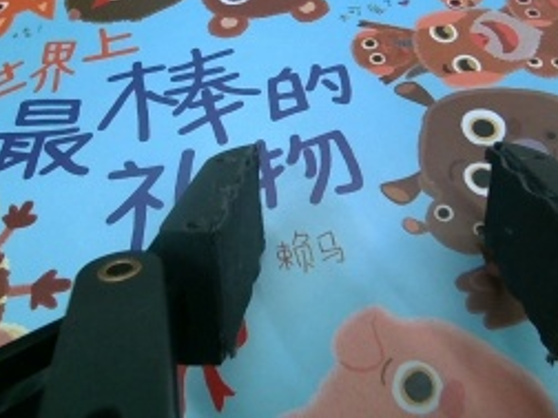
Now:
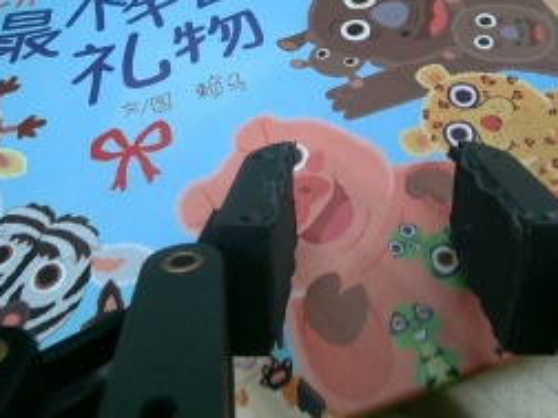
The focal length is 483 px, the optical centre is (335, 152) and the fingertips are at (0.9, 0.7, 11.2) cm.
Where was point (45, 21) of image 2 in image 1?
[72, 117]
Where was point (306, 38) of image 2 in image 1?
[419, 185]
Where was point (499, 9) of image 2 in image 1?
out of view
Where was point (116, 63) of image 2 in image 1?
[165, 195]
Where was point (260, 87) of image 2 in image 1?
[364, 259]
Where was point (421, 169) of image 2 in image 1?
out of view
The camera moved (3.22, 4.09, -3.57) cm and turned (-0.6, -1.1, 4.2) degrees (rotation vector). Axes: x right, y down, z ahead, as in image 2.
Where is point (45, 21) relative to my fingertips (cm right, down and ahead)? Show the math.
Same point in image 1: (72, 117)
Lens distortion: small
With the camera's turn undone = (72, 117) rotated by (0.6, 1.1, -4.2) degrees = (82, 131)
Disparity in y = 131 - 21 = 110 px
Pixels from centre = 131 - 152 = -21 px
Depth = (focal length * move down - pixels from centre * move ahead) / disparity = (483 * 4.09 - (-21) * (-3.57)) / 110 = (1975.47 - 74.97) / 110 = 1900.5 / 110 = 17.3 cm
Right of the camera: about -10.5 cm
Down from the camera: about -4.8 cm
Offset = (right, down, depth) - fingertips = (-10.5, -4.8, 17.3) - (0.9, 0.7, 11.2) = (-11.4, -5.5, 6.1) cm
Is that point where the fingertips would close? no
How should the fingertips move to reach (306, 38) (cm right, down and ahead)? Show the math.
Same point in image 1: (419, 185)
Lens distortion: small
With the camera's turn undone = (419, 185) rotated by (0.6, 1.1, -4.2) degrees = (431, 173)
Disparity in y = 173 - 38 = 135 px
Pixels from centre = 173 - 152 = 21 px
Depth = (focal length * move down - pixels from centre * move ahead) / disparity = (483 * 4.09 - 21 * (-3.57)) / 135 = (1975.47 - (-74.97)) / 135 = 2050.44 / 135 = 15.2 cm
Right of the camera = (x - centre x) * depth / focal length = (306 - 335) * 15.2 / 483 = -0.9 cm
Down from the camera = (y - centre y) * depth / focal length = (38 - 152) * 15.2 / 483 = -3.6 cm
Offset = (right, down, depth) - fingertips = (-0.9, -3.6, 15.2) - (0.9, 0.7, 11.2) = (-1.8, -4.3, 4.0) cm
Is that point where the fingertips would close? no
